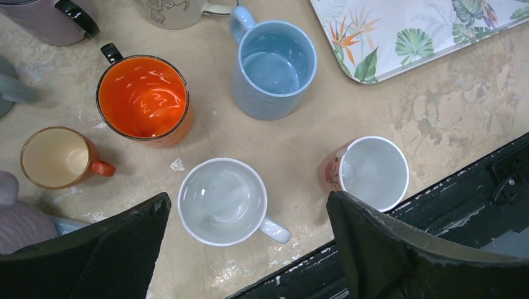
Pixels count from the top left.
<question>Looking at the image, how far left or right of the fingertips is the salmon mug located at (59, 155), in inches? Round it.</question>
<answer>Left 8 inches</answer>
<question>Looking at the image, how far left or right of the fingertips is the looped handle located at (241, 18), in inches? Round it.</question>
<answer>Left 1 inch</answer>
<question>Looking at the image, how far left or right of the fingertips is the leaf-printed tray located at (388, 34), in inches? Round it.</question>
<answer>Right 8 inches</answer>
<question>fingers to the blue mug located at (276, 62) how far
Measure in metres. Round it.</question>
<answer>0.27 metres</answer>
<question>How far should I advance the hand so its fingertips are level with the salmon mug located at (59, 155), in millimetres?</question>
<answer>104 millimetres</answer>
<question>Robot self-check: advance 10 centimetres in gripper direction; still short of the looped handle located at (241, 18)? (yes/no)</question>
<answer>Yes</answer>
